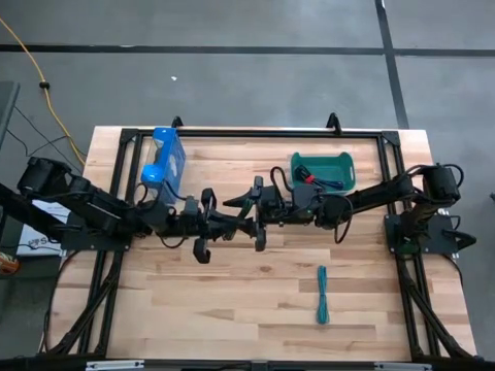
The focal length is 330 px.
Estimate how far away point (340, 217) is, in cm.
75.7
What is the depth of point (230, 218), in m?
0.755
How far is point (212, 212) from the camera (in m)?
0.797
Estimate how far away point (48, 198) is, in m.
0.678
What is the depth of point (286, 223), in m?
0.773
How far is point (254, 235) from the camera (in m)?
0.761
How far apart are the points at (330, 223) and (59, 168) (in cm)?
61.9
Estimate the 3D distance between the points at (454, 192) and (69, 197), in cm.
79.5
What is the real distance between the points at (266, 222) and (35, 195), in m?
0.490
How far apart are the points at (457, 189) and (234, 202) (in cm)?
47.8
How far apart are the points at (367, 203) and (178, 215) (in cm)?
44.2
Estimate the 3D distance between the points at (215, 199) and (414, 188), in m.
0.478
